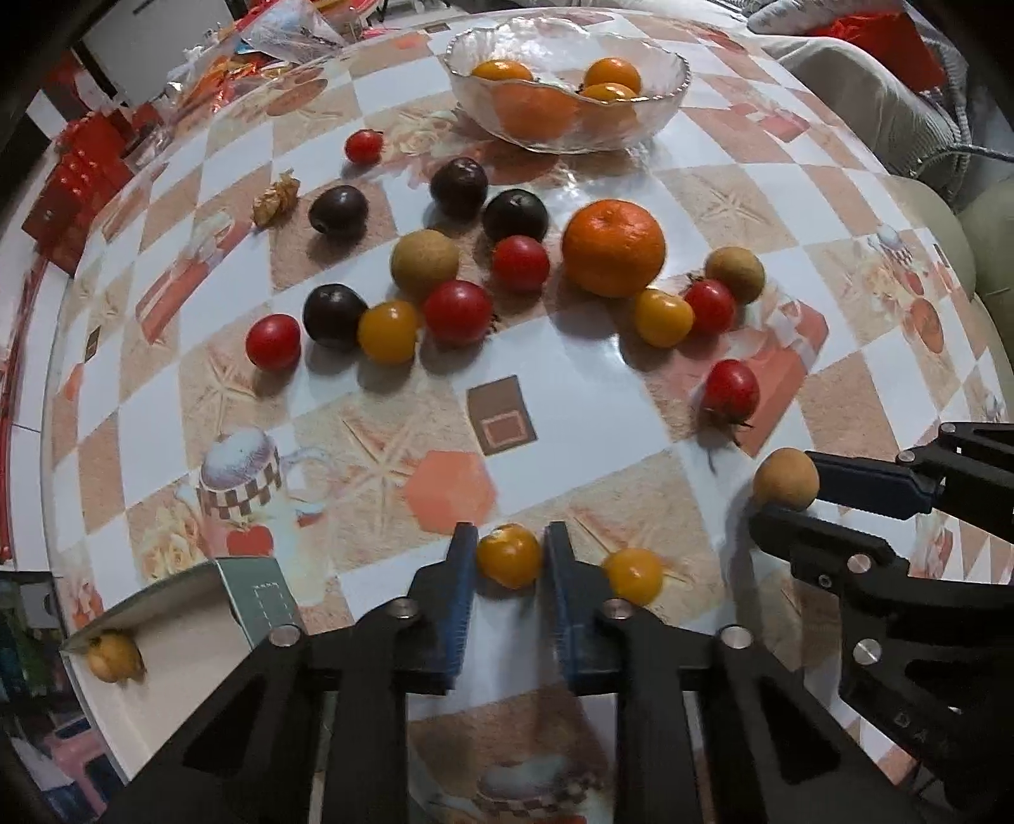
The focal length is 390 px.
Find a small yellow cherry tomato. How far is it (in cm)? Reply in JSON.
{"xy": [509, 555], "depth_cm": 11.3}
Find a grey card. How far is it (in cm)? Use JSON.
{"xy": [191, 590], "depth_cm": 10.9}
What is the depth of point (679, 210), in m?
0.156
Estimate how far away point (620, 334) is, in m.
0.143
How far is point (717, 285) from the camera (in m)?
0.127
